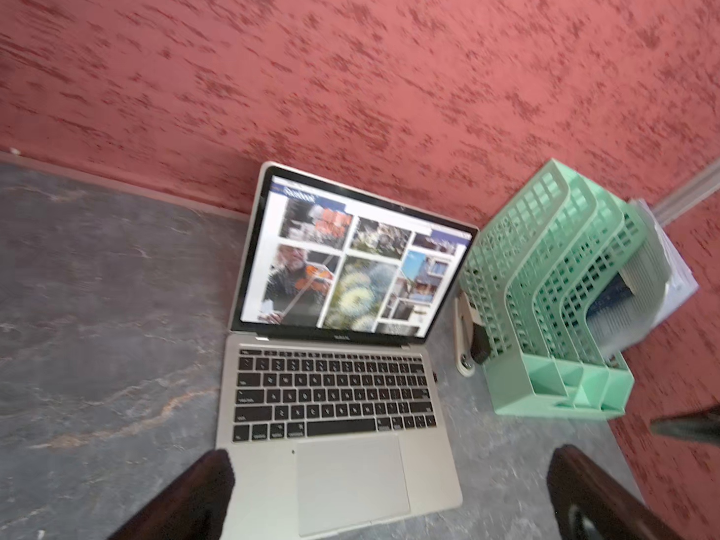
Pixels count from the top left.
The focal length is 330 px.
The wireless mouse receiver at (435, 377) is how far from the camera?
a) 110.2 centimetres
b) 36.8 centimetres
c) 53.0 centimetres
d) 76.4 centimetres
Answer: c
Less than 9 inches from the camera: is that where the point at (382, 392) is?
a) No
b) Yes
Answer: a
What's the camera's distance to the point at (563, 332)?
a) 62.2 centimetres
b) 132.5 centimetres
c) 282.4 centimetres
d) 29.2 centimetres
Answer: a
